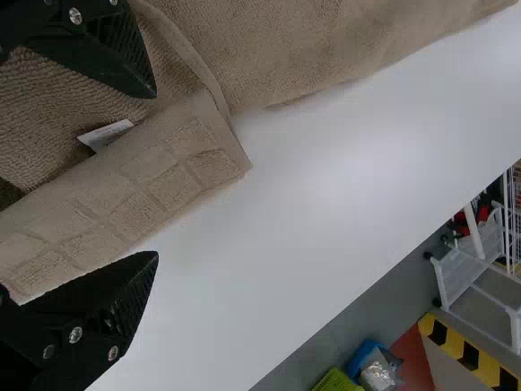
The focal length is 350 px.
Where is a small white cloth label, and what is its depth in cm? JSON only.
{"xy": [104, 134], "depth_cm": 20.5}
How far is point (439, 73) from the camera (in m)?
0.36
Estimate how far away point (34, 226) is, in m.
0.20
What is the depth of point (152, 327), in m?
0.28
